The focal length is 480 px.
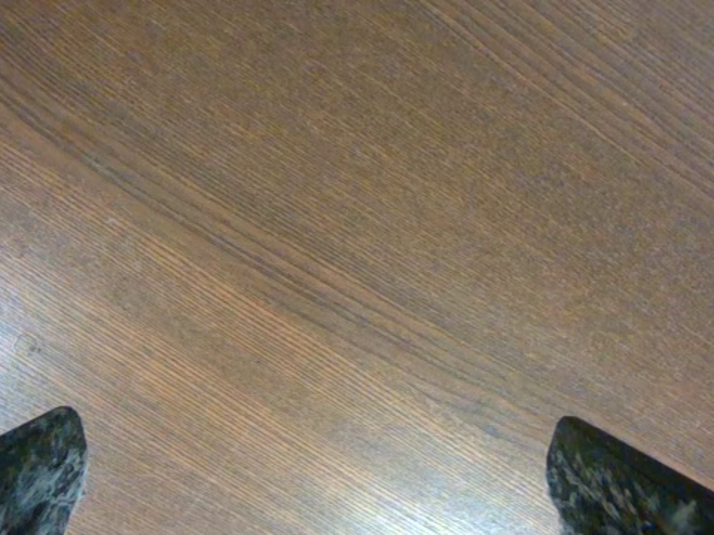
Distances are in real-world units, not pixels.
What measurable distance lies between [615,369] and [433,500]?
12.5 cm

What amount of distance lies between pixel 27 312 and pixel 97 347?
1.59 inches

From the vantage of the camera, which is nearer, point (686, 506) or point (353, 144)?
point (686, 506)

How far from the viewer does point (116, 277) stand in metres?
0.25

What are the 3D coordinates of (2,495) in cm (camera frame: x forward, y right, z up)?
(6.6, -5.2, -3.3)

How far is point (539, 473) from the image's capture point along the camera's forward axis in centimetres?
27.4

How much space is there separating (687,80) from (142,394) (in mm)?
344

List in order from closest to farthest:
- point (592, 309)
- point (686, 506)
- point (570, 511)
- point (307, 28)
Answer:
point (686, 506) → point (570, 511) → point (307, 28) → point (592, 309)

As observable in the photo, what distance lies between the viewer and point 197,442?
0.831 ft

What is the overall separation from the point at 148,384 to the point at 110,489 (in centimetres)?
6.1

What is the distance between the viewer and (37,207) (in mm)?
240

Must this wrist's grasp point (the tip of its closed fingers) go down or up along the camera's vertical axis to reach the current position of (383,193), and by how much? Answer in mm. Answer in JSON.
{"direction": "up", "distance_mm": 73}

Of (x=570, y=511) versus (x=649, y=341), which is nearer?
(x=570, y=511)

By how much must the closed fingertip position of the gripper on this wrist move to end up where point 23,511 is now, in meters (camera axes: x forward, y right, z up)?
(-0.022, -0.046, -0.005)

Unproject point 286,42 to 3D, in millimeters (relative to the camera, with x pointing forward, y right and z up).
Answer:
(252, -38, 119)

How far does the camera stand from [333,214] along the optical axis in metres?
0.26

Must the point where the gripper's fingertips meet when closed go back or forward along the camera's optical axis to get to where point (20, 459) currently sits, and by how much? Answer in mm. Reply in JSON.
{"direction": "back", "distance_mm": 25}

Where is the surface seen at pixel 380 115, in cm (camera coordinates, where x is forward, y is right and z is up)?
(25.9, 1.2, 8.1)

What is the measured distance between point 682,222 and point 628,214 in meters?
0.03

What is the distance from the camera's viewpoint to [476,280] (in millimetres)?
267

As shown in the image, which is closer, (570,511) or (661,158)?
(570,511)

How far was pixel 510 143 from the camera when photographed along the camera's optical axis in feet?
0.88

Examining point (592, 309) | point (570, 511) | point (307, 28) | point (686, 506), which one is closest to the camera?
point (686, 506)

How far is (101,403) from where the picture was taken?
0.810 ft

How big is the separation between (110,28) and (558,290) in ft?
0.91

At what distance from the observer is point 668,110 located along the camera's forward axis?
27.6cm

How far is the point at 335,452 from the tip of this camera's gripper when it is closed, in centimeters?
18.0
